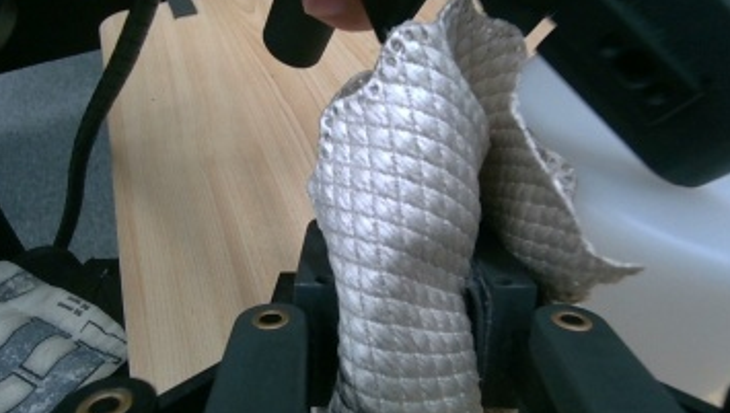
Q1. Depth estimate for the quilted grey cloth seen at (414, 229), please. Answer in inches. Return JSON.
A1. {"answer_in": 2.8}

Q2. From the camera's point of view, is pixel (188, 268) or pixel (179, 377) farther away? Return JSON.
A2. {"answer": "pixel (188, 268)"}

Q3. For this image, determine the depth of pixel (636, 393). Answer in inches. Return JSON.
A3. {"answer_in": 2.2}

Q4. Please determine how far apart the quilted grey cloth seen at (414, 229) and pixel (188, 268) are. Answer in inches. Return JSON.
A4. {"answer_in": 7.1}

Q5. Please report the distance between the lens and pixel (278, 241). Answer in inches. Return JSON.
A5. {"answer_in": 9.1}

